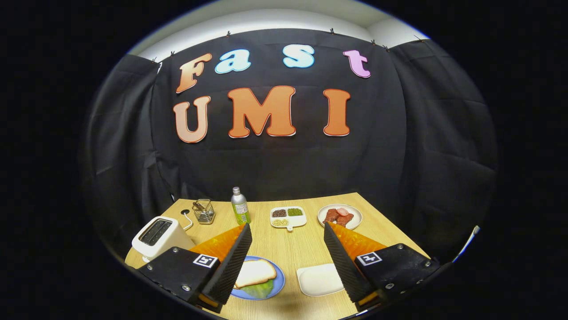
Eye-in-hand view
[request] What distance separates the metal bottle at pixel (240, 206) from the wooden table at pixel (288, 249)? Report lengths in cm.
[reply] About 26 centimetres.
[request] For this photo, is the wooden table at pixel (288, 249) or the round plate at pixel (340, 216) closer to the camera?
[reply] The wooden table.
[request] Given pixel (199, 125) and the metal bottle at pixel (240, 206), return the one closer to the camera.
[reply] The metal bottle at pixel (240, 206).
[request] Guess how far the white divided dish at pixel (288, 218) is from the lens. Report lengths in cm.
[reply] About 61 centimetres.
